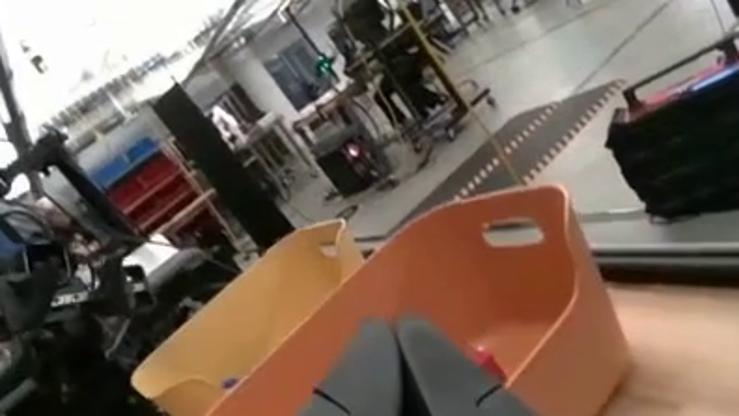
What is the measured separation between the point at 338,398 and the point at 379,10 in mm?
5181

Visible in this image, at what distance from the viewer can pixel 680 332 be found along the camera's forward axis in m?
0.392

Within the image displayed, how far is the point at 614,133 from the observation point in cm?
215.1

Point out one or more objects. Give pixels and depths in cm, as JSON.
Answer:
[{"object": "orange bin", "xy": [499, 305], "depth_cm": 49.5}]

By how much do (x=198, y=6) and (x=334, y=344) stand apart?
4.750 m

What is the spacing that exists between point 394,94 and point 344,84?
437 mm

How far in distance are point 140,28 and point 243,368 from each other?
438.7 cm

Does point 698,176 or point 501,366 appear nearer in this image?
point 501,366

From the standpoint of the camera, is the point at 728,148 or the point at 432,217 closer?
the point at 432,217

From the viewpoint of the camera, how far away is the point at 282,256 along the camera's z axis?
0.780m

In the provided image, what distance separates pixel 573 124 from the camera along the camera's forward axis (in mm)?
3716

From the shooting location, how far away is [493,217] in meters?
0.457

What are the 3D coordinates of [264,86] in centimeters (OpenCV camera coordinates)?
(-90.9, -102.5, 513.4)

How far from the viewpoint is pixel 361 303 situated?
48.1cm

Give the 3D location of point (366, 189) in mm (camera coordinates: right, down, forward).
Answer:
(-41, -156, 5295)

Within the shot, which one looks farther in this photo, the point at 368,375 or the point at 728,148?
the point at 728,148

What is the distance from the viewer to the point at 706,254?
1.361 feet

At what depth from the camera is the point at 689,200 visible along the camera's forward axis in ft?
7.150
